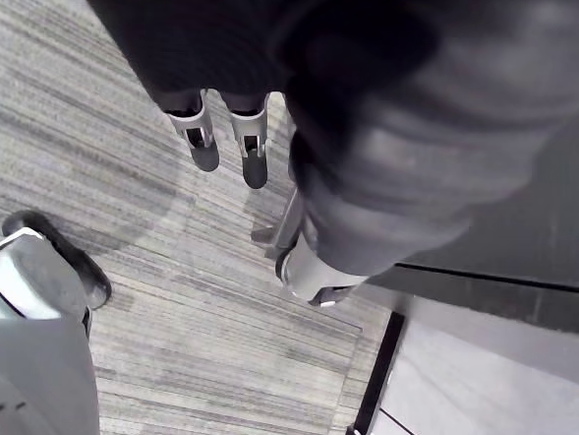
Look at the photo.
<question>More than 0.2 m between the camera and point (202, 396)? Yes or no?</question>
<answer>yes</answer>
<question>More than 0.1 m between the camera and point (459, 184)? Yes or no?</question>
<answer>no</answer>
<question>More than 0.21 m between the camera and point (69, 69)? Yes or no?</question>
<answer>yes</answer>
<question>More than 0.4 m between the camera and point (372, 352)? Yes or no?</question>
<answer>yes</answer>
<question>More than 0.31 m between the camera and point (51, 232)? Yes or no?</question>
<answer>yes</answer>
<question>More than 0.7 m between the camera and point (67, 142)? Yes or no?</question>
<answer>no</answer>
